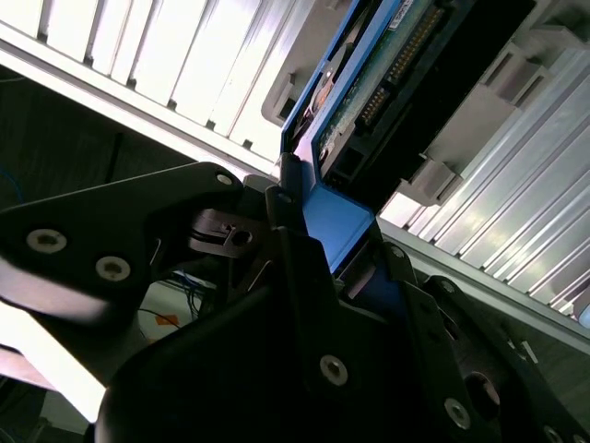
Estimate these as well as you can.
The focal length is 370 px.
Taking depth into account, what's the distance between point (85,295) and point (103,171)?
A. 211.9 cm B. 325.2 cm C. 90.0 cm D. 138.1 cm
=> D
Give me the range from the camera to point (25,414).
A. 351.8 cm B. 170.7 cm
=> B
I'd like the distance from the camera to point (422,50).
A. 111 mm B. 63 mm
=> A
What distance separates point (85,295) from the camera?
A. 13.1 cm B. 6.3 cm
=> B
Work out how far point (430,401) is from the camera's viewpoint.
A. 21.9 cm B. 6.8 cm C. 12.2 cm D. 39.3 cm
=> B
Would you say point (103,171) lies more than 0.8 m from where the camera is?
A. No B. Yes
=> B
